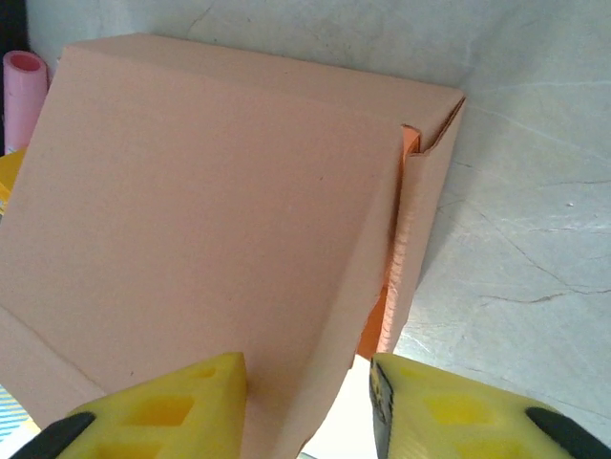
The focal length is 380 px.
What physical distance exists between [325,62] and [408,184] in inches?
2.61

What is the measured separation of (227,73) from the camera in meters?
0.115

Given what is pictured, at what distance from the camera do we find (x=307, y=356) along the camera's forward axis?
0.091m

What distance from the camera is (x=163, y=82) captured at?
0.389 ft

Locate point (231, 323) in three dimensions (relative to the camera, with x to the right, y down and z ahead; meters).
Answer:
(-0.019, 0.025, 0.101)

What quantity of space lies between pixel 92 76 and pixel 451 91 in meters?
0.125

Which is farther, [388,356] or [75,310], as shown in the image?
[75,310]

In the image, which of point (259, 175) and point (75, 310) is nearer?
point (259, 175)

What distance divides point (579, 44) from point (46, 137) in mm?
180

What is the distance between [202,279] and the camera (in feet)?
0.348

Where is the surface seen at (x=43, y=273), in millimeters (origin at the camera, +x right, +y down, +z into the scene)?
(-99, 16, 142)

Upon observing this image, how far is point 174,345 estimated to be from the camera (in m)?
0.110

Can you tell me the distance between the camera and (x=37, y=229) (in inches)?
5.73

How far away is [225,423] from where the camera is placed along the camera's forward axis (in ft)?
0.243

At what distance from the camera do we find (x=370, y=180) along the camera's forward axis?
89mm

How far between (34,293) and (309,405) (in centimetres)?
11.6

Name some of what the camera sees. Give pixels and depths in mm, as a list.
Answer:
- box (221, 221): 105 mm

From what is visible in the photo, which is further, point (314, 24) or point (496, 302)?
point (496, 302)
